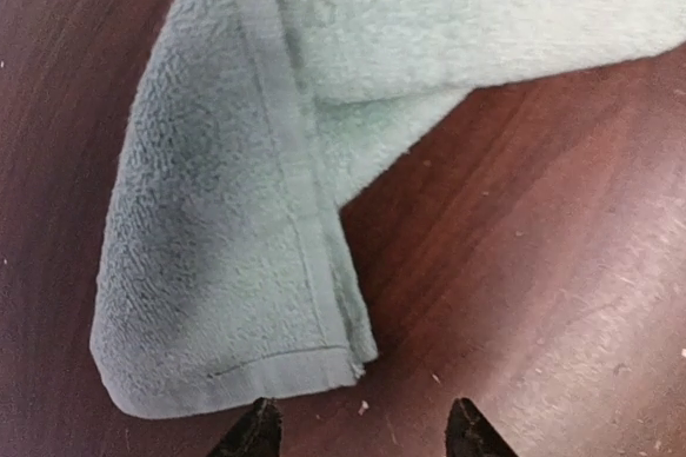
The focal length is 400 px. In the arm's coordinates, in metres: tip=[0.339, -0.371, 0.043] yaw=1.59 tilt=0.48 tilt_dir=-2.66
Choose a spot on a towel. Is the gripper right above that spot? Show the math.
Towel: at (319, 40)
Where the gripper would land: (382, 374)
Offset right in the picture ≈ -0.006 m
Offset up in the picture ≈ 0.091 m
Picture right, in the arm's axes = (cos(yaw), sin(yaw)) = (cos(1.59), sin(1.59)) = (-0.019, 1.000)
Picture up, in the arm's axes = (-sin(yaw), cos(yaw)) = (-1.000, -0.019)
Move = offset right * picture right + offset up * picture up = -0.006 * (-0.019, 1.000) + 0.091 * (-1.000, -0.019) = (-0.091, -0.008) m
New position = tip + move = (0.339, -0.371) + (-0.091, -0.008) = (0.248, -0.379) m
Distance to move = sqrt((-0.091)^2 + (-0.008)^2) = 0.091 m
Lined up (within 0.02 m)? 0.091 >= 0.02, so no
